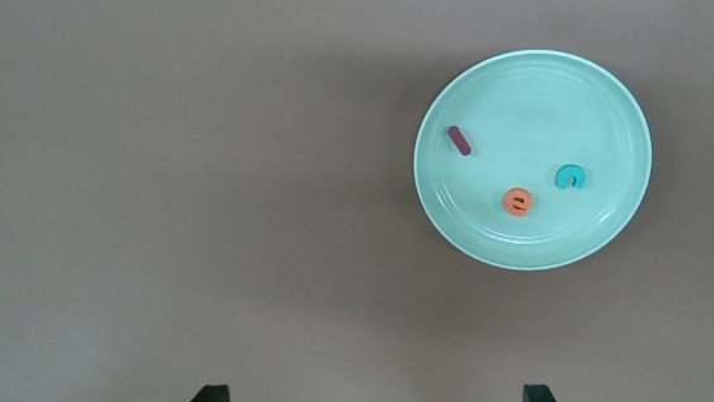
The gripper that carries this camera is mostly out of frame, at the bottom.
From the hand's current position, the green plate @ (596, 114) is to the right.
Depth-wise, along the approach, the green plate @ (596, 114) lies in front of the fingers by 261 millimeters.
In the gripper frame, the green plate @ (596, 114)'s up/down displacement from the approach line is 119 millimeters up.
